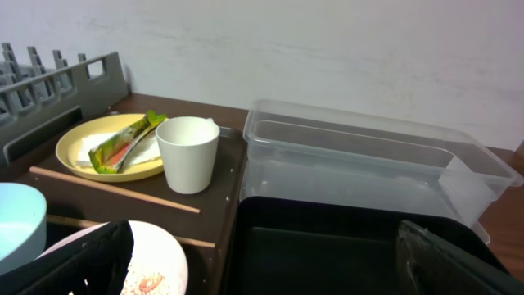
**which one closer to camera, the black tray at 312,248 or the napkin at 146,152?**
The black tray

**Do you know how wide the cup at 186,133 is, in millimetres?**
63 millimetres

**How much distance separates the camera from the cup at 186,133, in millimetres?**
360 millimetres

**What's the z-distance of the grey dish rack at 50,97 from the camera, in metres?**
0.406 metres

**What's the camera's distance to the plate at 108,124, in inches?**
18.3 inches

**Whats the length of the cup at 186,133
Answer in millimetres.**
102 millimetres

